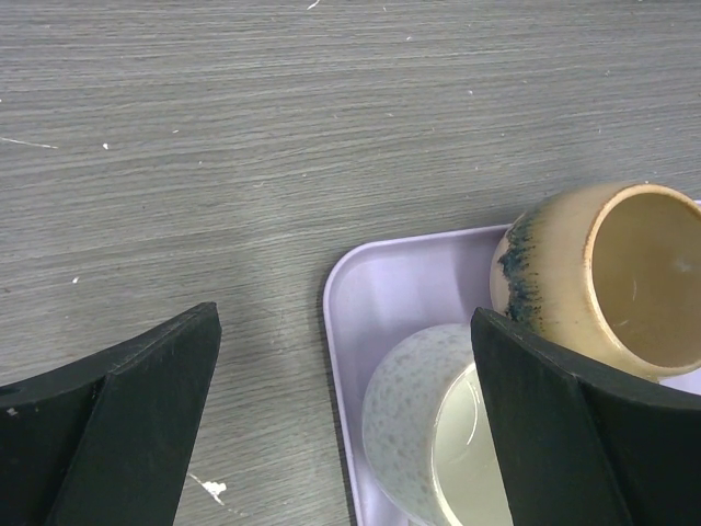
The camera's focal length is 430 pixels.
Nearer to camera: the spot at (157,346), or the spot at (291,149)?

spot at (157,346)

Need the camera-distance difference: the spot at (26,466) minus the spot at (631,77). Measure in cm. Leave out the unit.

-25.9

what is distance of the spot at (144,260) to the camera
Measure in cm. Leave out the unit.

22.4

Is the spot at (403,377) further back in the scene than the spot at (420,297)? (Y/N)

N.

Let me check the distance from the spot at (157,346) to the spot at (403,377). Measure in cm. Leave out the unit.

10.8

